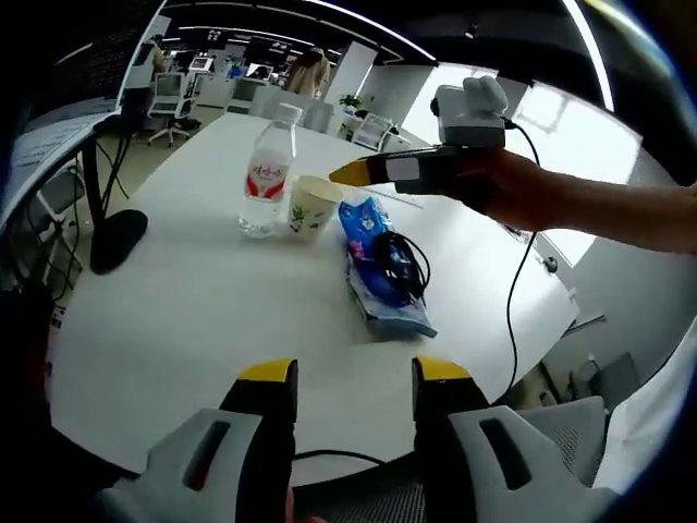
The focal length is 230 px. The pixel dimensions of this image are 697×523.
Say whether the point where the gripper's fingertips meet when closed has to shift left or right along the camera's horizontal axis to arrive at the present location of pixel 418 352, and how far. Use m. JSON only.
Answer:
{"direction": "right", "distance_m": 0.081}

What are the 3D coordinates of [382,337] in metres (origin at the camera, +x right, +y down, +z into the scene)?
(0.032, 0.091, 0.259)

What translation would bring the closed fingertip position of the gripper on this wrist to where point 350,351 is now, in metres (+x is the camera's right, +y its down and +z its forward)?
(-0.003, 0.045, 0.102)

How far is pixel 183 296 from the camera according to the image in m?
0.18

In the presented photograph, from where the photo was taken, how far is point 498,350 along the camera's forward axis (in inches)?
12.89

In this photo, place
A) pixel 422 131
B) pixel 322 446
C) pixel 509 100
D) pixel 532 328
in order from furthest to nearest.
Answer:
pixel 422 131 → pixel 509 100 → pixel 532 328 → pixel 322 446

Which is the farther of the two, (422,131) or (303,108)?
(422,131)

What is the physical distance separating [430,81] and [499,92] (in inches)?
196.62

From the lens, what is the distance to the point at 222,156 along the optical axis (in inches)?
16.89

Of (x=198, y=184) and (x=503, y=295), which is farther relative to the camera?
(x=503, y=295)

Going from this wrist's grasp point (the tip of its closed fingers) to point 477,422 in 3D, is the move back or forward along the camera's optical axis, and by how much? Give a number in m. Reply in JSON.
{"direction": "back", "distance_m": 0.072}

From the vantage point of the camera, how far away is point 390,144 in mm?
3259

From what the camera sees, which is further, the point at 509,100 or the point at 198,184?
the point at 509,100

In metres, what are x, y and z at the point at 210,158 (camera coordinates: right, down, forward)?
(-0.322, -0.225, 0.402)

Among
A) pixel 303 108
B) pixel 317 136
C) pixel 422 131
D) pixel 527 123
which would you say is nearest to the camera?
pixel 317 136

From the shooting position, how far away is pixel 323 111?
1.01 m

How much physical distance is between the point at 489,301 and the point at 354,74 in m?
5.89

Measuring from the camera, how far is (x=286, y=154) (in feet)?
0.75

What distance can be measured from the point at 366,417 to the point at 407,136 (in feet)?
15.25

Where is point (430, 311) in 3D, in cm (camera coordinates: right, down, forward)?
(11.5, 7.9, 33.3)

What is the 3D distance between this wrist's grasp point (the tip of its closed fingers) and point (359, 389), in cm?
10.4

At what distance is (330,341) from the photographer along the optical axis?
22.6 centimetres

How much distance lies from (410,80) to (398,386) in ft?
18.84

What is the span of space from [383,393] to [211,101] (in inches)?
220.27

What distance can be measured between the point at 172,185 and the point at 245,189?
189mm

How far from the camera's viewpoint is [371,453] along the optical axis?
0.15 meters

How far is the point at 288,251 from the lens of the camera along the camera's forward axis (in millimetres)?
300
